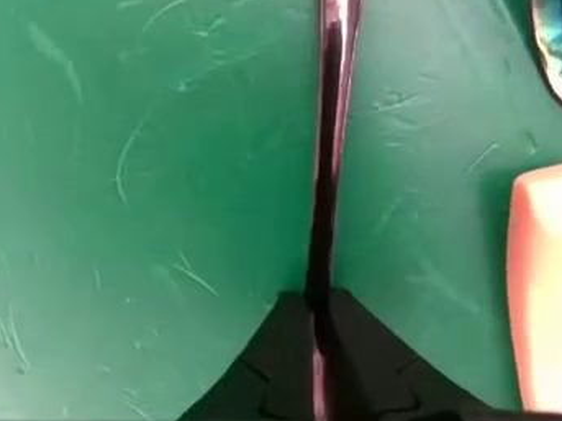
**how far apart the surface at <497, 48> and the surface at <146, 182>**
60 millimetres

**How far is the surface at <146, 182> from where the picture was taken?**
88 millimetres

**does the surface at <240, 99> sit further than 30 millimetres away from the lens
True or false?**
true

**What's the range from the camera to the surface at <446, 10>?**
82 millimetres

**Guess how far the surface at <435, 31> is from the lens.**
83 millimetres

